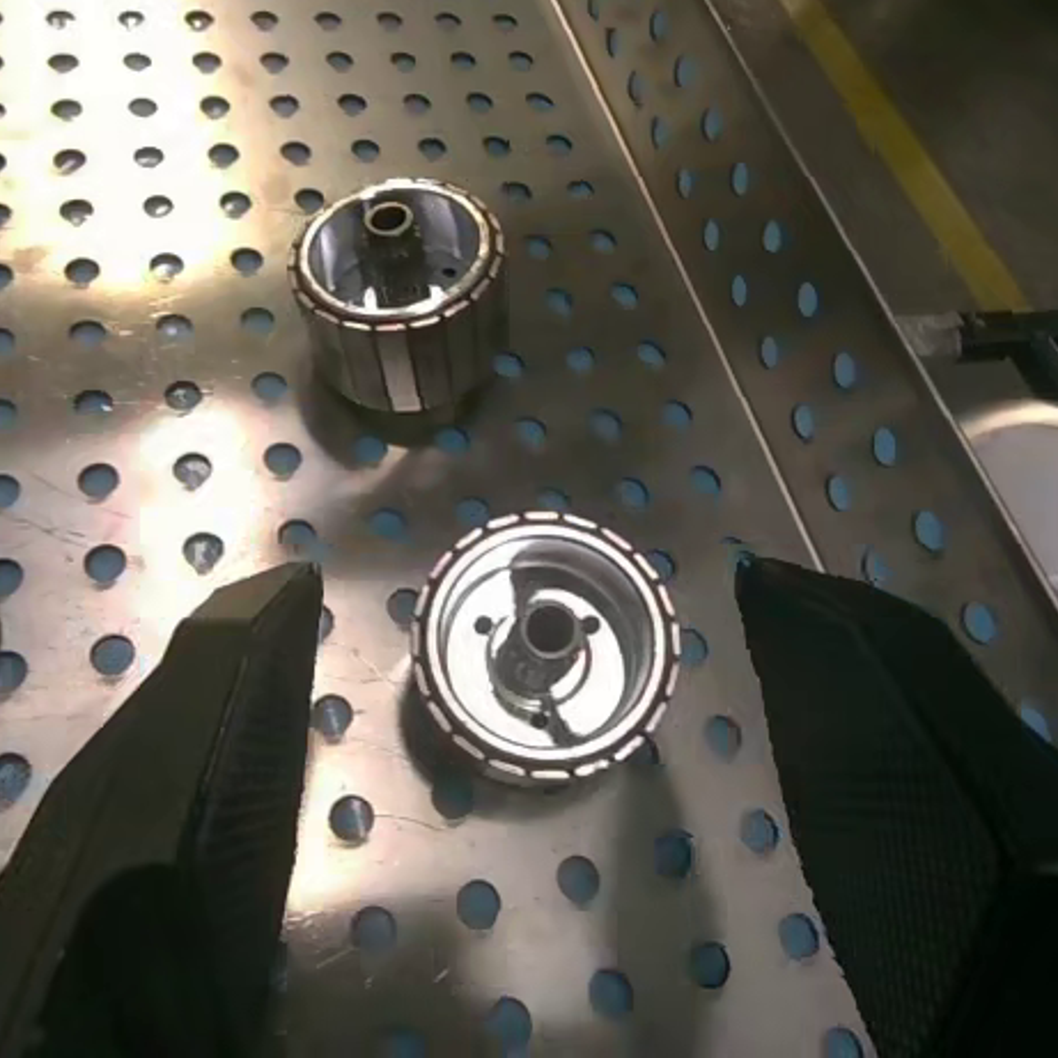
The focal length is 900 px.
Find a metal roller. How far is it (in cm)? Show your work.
Location: (400, 260)
Edges: (397, 180), (397, 411)
Apparent span = 411 − 180 = 231 px
Real span ≈ 4.0 cm
Depth = focal length × real span / apparent span = 900 × 4.0 / 231 = 15.6 cm
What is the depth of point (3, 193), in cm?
17.1
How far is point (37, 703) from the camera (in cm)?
12.7
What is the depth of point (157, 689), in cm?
7.5
